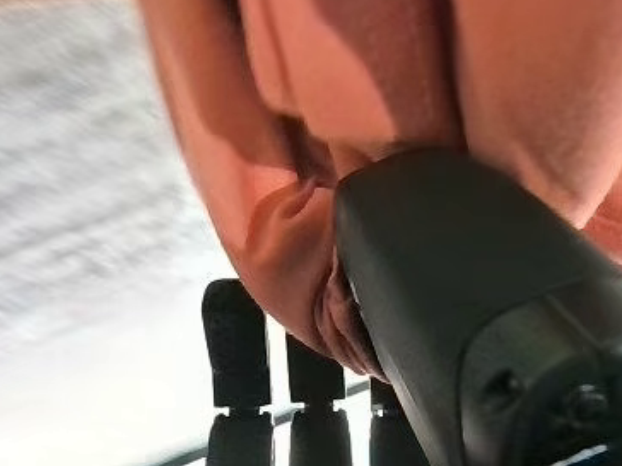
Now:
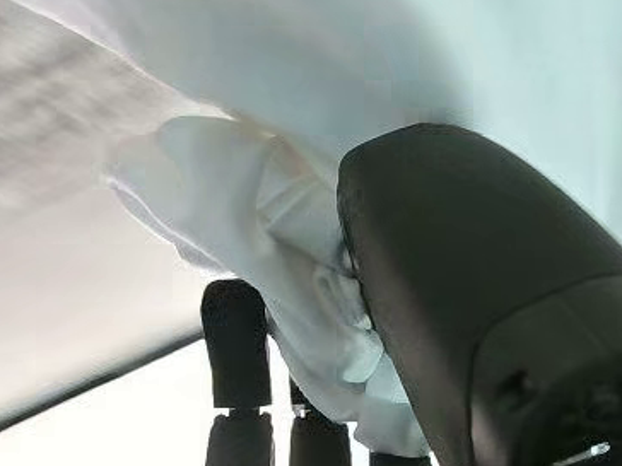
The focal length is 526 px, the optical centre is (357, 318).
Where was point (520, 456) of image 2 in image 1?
on the gripper
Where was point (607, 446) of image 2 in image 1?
on the gripper
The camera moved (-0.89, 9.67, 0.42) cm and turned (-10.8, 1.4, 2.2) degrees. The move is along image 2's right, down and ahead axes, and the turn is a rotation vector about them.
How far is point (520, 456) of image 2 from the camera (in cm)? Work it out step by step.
In image 1: it moves with the camera, so can't triangulate
Depth by eye ≈ 4.9 cm
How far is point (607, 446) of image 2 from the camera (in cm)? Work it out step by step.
In image 1: it moves with the camera, so can't triangulate
Depth by eye ≈ 5.1 cm
